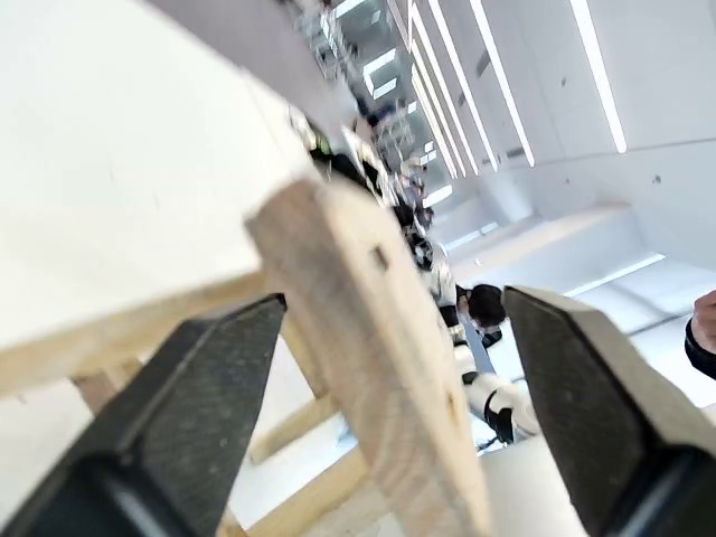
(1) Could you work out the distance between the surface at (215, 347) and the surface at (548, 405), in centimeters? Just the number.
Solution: 7.2
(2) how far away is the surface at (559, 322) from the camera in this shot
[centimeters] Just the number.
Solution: 7.0
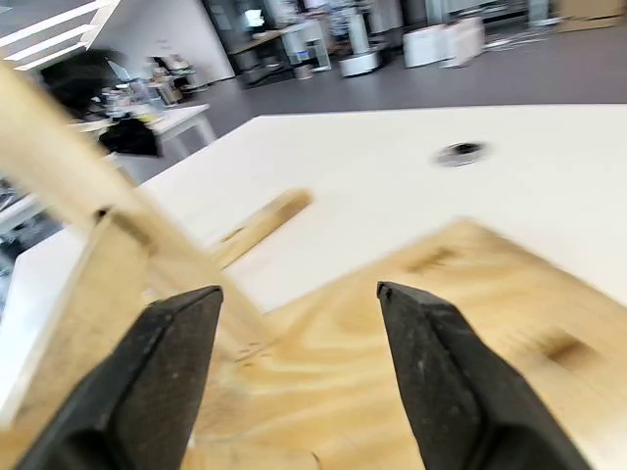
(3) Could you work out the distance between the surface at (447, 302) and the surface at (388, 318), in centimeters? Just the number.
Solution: 2.4
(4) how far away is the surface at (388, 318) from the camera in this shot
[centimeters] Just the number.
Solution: 9.6
